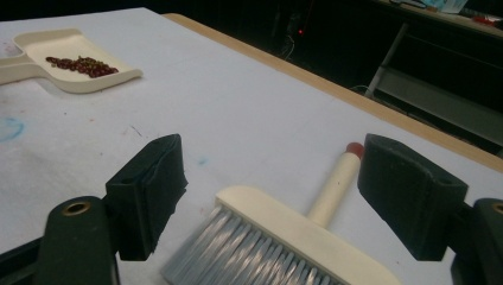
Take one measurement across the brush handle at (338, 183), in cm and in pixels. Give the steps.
Actual size ≈ 1.9 cm
Edge pixels: (329, 179), (346, 188)
Size in pixels = sqrt((346 - 329)^2 + (188 - 179)^2) = 19 px
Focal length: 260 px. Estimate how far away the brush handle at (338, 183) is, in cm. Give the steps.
Distance from the camera = focal length * actual size / size in pixels = 260 * 1.9 / 19 = 26.0 cm
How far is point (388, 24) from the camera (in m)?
1.429
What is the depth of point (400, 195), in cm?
7.9
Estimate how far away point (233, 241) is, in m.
0.194
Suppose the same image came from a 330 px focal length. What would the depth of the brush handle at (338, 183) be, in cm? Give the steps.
Distance from the camera = focal length * actual size / size in pixels = 330 * 1.9 / 19 = 33.0 cm
